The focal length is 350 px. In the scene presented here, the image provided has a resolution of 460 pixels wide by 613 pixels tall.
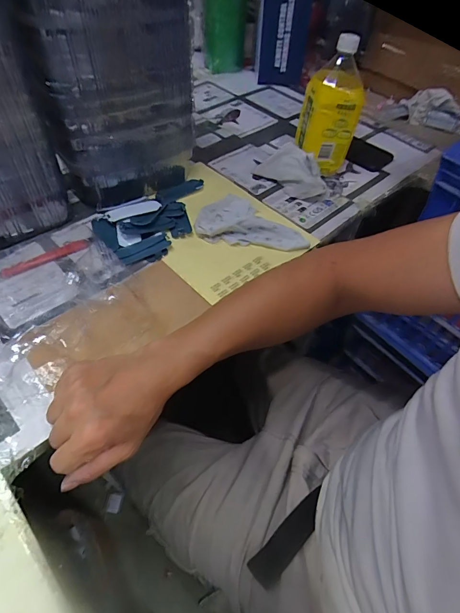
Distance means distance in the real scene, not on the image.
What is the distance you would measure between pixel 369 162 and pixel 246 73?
0.473 metres

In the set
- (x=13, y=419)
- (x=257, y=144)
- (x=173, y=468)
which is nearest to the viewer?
(x=13, y=419)

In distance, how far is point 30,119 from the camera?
0.415m

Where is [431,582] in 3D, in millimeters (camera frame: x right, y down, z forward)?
(128, 175, 222)

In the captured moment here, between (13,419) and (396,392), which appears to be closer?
(13,419)

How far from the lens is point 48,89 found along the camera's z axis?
405mm

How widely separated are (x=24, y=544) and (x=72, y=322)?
220mm

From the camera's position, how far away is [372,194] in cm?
62.7

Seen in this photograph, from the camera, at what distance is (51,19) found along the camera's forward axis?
0.363 metres

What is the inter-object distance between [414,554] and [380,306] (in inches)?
8.55

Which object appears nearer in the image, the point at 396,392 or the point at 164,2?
the point at 164,2

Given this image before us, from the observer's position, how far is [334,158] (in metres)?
0.624

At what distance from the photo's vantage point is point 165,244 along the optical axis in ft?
1.657

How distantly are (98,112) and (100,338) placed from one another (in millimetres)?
287

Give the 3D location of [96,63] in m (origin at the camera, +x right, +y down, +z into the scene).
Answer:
(-0.156, -0.283, 0.407)

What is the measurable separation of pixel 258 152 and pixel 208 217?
0.237 m

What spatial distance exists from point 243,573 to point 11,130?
0.585 metres

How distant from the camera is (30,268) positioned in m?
0.471

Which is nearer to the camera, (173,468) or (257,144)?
(173,468)

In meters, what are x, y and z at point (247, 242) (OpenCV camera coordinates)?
(0.027, -0.097, 0.526)

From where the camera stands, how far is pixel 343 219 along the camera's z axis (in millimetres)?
576

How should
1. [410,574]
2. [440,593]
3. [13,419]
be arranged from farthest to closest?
[13,419]
[410,574]
[440,593]

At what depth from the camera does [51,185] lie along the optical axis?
0.480 m
